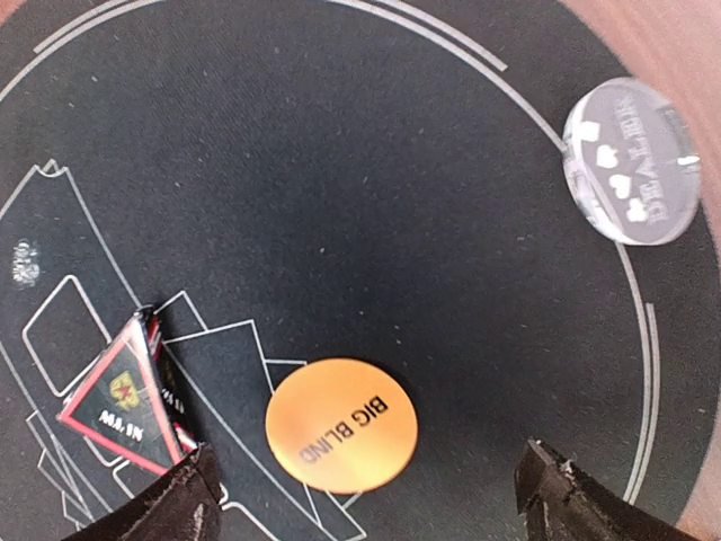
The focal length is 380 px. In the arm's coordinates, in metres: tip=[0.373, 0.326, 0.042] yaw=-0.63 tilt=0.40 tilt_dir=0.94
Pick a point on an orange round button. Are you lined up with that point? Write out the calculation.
Orange round button: at (341, 423)
Where the gripper would land: (371, 438)
Error right in the picture ≈ -0.010 m
Error up in the picture ≈ 0.005 m
Picture right, in the arm's axes = (cos(yaw), sin(yaw)) = (cos(-0.63), sin(-0.63)) = (0.808, -0.589)
Picture up, in the arm's axes = (-sin(yaw), cos(yaw)) = (0.589, 0.808)
Move = error right × picture right + error up × picture up = -0.010 × (0.808, -0.589) + 0.005 × (0.589, 0.808) = (-0.005, 0.010) m
New position = tip + move = (0.373, 0.326) + (-0.005, 0.010) = (0.368, 0.336) m
Length of the move = √((-0.005)² + 0.010²) = 0.011 m
Lined up (within 0.02 m)? 0.011 < 0.02, so yes
